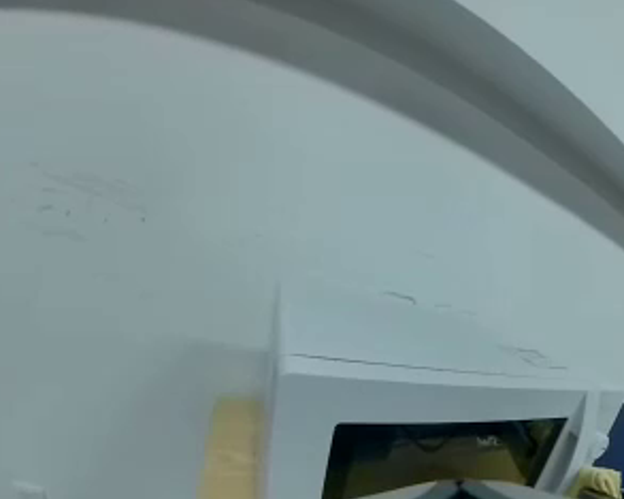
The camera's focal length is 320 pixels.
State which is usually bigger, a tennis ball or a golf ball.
a tennis ball

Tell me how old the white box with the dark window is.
I can't tell its age from the photo.

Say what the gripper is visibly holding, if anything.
nothing visible

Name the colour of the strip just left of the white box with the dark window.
yellow

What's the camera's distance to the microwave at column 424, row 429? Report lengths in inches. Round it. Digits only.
9

